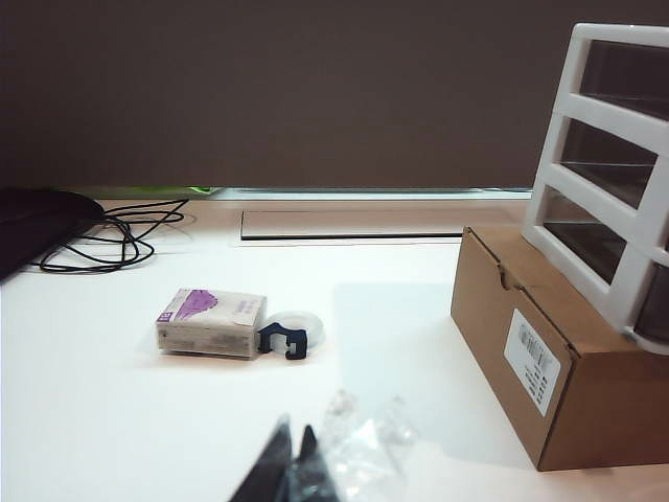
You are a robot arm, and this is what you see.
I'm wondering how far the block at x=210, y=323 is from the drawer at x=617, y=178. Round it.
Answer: 12 in
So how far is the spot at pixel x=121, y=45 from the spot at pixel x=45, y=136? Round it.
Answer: 6 in
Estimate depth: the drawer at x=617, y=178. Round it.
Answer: 12 in
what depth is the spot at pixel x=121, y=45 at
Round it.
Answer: 22 in
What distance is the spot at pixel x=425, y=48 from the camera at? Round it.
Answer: 24 in
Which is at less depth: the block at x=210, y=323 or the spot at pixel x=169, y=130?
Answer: the block at x=210, y=323
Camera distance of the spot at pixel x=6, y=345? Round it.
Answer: 15 in
